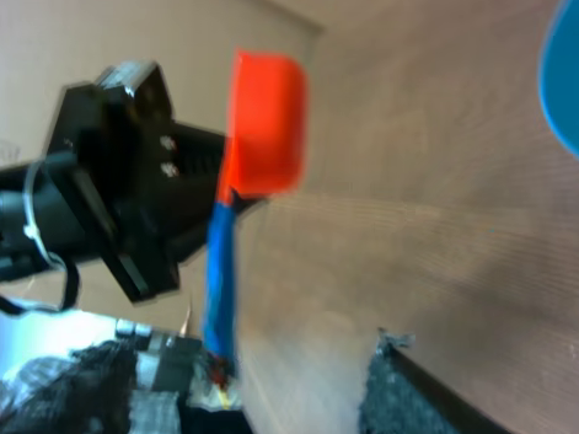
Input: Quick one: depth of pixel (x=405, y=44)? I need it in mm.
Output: Depth: 574mm.
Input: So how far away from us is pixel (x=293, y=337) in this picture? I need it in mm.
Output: Roughly 644mm.
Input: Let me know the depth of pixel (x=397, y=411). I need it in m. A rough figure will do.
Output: Close to 0.08m.
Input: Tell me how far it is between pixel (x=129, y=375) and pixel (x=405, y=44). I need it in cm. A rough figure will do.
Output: approx 59cm
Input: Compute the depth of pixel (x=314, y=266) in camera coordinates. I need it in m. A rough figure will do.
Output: Roughly 0.64m.
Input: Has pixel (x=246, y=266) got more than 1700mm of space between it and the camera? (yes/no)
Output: No.
